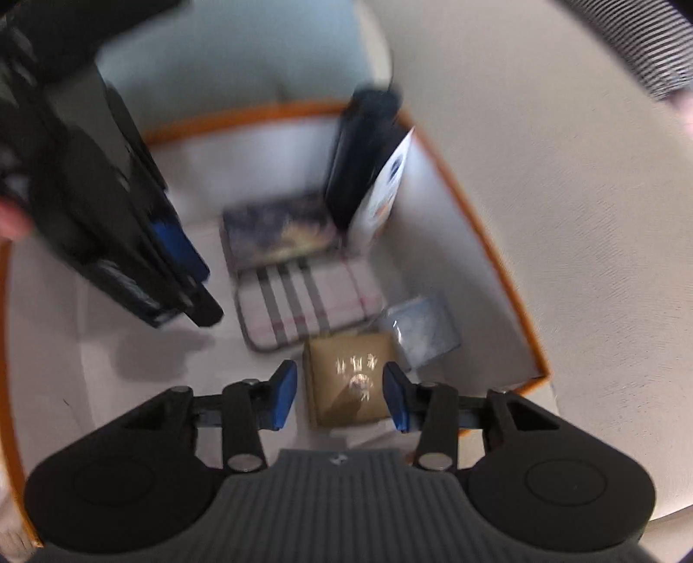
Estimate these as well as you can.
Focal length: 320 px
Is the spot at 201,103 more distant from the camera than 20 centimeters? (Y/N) Y
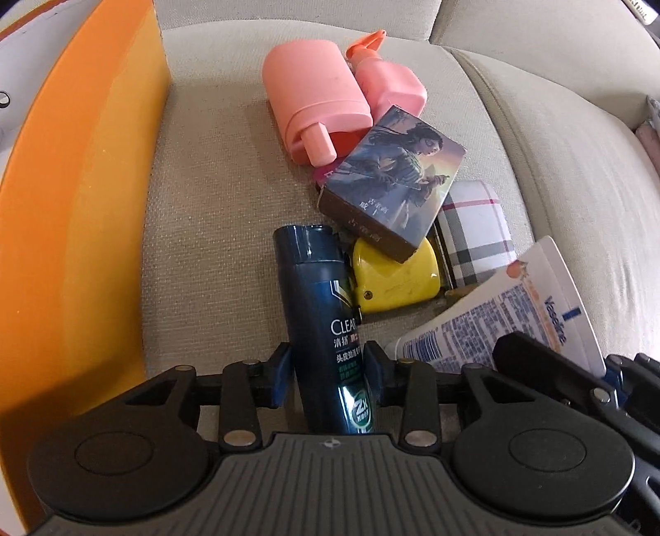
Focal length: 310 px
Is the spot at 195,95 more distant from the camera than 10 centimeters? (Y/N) Y
